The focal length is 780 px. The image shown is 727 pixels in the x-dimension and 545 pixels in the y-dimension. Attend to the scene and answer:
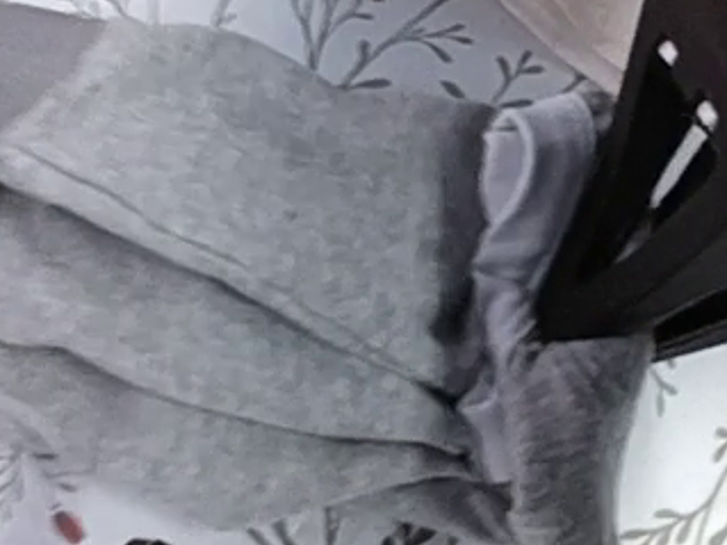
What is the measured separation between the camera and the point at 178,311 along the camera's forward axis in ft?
0.484

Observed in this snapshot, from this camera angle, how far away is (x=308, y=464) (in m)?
0.153

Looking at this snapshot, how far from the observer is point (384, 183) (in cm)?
16.4

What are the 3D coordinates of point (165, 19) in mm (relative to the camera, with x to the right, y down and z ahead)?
(-55, -66, 197)

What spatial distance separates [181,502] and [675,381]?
115mm

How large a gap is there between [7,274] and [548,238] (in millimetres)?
111

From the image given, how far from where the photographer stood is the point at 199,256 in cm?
14.4

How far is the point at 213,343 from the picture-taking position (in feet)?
0.483

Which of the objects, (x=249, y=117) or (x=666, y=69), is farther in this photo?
(x=249, y=117)

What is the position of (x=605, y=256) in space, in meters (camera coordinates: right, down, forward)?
(0.048, -0.003, 0.151)

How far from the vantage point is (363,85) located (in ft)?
0.637

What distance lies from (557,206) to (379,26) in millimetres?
75

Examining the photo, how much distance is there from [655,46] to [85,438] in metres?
0.135

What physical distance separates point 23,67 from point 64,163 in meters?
0.027

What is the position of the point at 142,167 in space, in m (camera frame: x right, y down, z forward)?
(-0.043, -0.020, 0.147)

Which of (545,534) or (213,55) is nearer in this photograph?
(545,534)

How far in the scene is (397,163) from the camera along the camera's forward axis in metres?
0.167

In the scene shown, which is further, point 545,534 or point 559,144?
point 559,144

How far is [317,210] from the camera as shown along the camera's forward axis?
0.157m

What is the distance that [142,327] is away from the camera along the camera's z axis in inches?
5.74

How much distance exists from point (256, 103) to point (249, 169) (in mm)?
16
